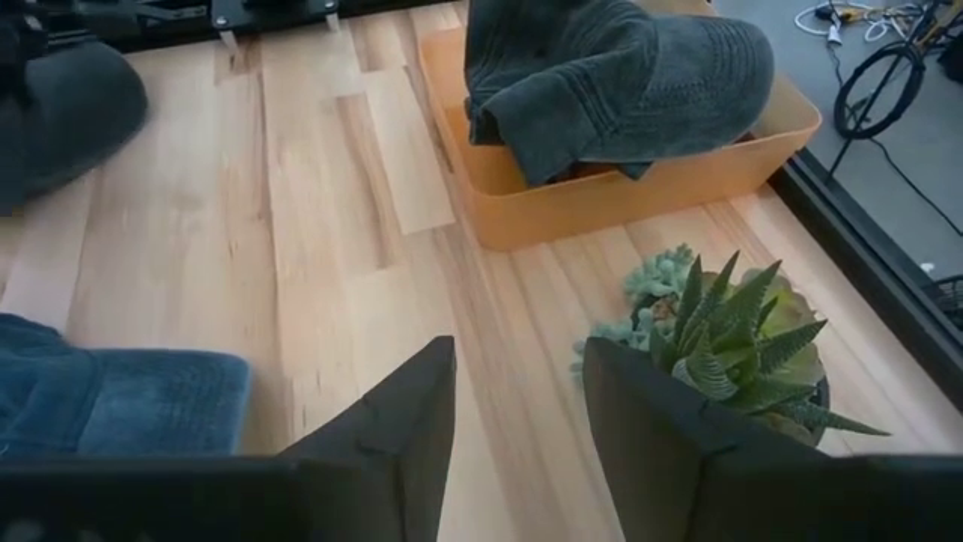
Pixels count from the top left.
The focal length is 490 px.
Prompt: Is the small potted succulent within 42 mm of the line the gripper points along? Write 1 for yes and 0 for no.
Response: 0

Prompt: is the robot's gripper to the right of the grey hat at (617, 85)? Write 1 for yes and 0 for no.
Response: 0

